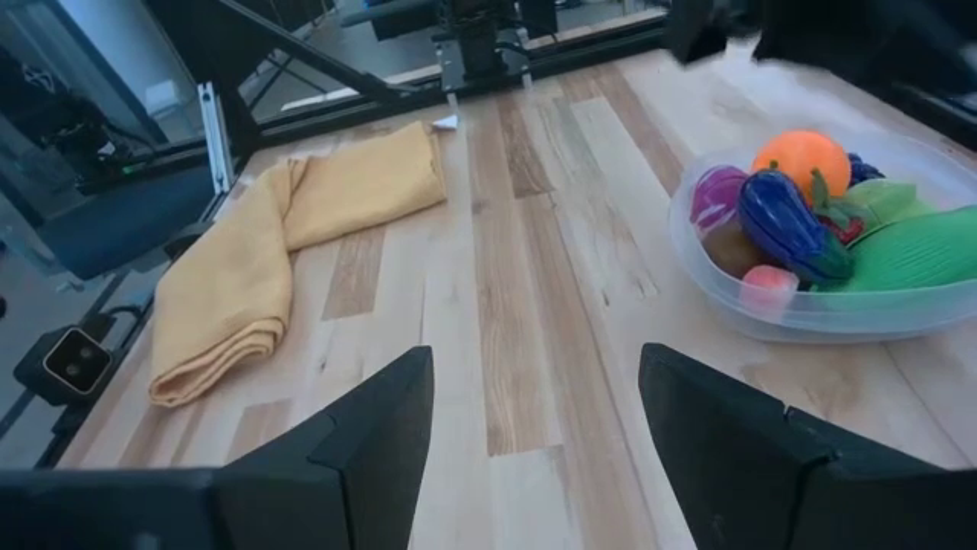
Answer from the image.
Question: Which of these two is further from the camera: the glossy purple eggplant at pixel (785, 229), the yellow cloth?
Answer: The yellow cloth

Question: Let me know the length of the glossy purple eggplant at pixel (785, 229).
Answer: 7 cm

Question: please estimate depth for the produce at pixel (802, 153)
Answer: 29 cm

